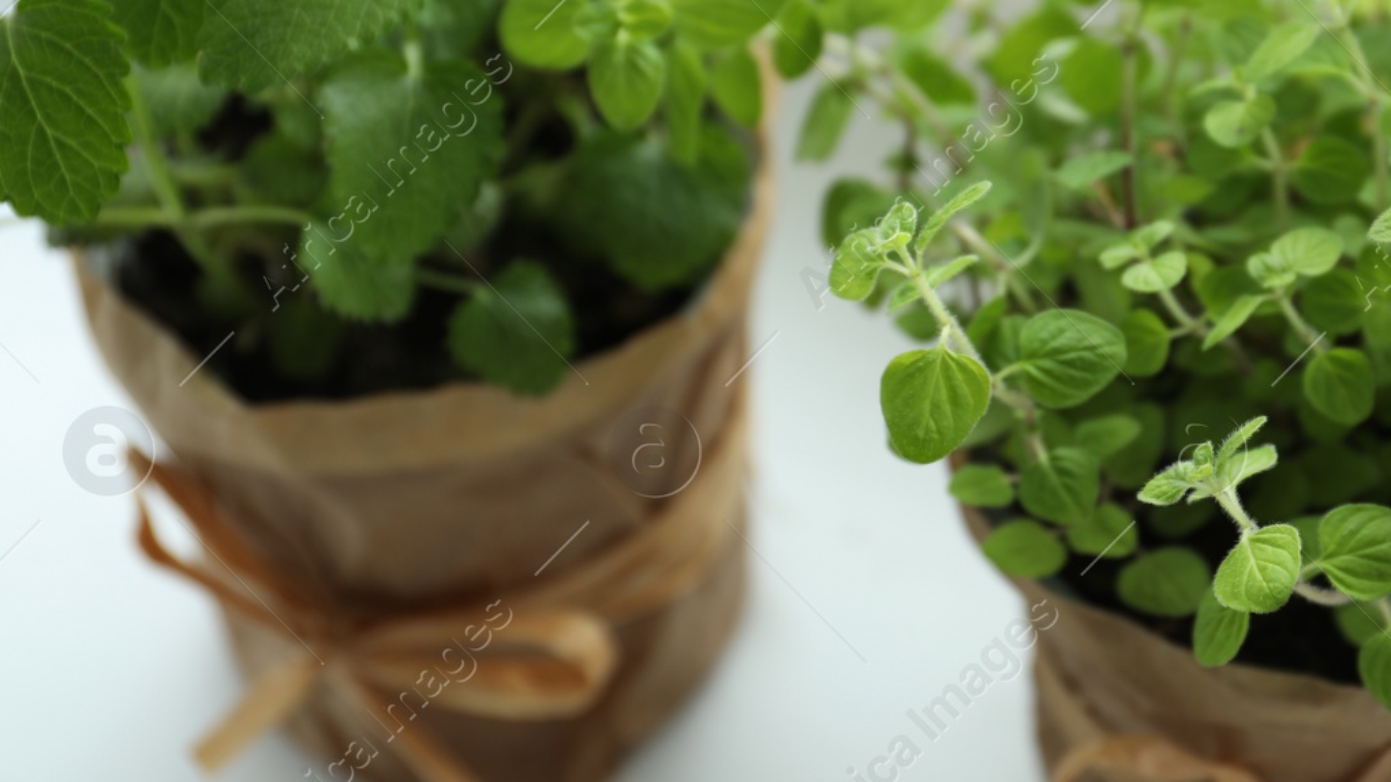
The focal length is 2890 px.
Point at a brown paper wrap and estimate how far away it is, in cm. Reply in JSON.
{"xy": [472, 532], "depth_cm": 49.6}
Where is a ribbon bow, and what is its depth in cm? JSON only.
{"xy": [422, 638], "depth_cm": 50.0}
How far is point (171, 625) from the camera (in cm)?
57.4
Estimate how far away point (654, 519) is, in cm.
51.0
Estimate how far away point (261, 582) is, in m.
0.501
